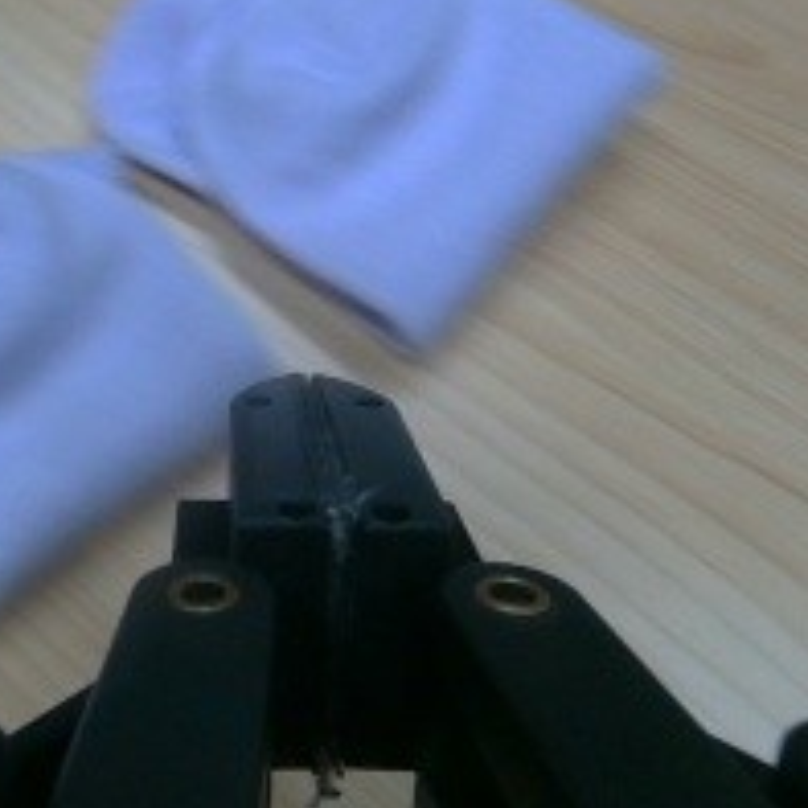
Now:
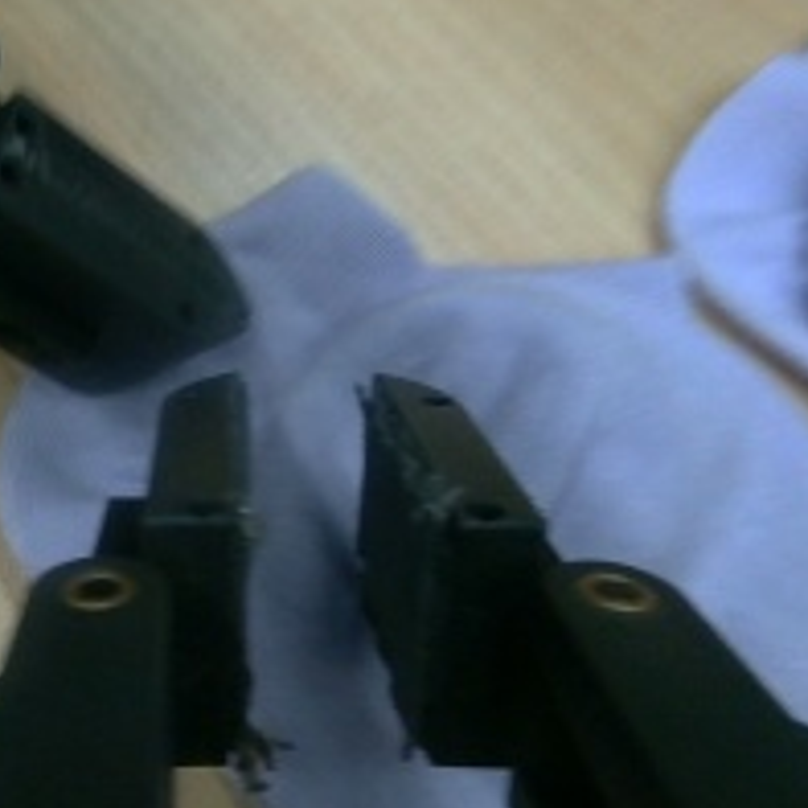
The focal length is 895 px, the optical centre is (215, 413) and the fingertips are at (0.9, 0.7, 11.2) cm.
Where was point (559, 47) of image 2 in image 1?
[25, 3]
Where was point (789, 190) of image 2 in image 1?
[164, 65]
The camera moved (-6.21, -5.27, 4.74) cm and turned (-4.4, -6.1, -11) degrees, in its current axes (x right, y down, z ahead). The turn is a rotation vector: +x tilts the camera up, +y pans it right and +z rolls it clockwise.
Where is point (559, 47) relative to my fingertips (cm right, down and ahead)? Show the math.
Match in image 1: (25, 3)
Lens distortion: small
Without the rotation = (25, 3) rotated by (4.4, 6.1, 11) degrees = (207, -98)
Shift in x = 207 - 559 = -352 px
Pixels from centre = 207 - 215 = -8 px
Depth = (focal length · move right - pixels from centre · move ahead) / shift = (895 · (-6.21) - (-8) · 4.74) / (-352) = (-5557.95 - (-37.92)) / (-352) = -5520.03 / (-352) = 15.7 cm
Right of the camera = (x - centre x) · depth / focal length = (559 - 215) · 15.7 / 895 = 6.0 cm
Down from the camera = (y - centre y) · depth / focal length = (47 - 413) · 15.7 / 895 = -6.4 cm
Offset = (right, down, depth) - fingertips = (6.0, -6.4, 15.7) - (0.9, 0.7, 11.2) = (5.1, -7.1, 4.5) cm
Between the fingers? no
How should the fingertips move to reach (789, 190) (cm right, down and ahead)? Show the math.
Match in image 1: (164, 65)
Lens distortion: small
Without the rotation = (164, 65) rotated by (4.4, 6.1, 11) degrees = (335, -12)
Shift in x = 335 - 789 = -454 px
Pixels from centre = 335 - 215 = 120 px
Depth = (focal length · move right - pixels from centre · move ahead) / shift = (895 · (-6.21) - 120 · 4.74) / (-454) = (-5557.95 - 568.8) / (-454) = -6126.75 / (-454) = 13.5 cm
Right of the camera = (x - centre x) · depth / focal length = (789 - 215) · 13.5 / 895 = 8.7 cm
Down from the camera = (y - centre y) · depth / focal length = (190 - 413) · 13.5 / 895 = -3.4 cm
Offset = (right, down, depth) - fingertips = (8.7, -3.4, 13.5) - (0.9, 0.7, 11.2) = (7.8, -4.1, 2.3) cm
Between the fingers? no
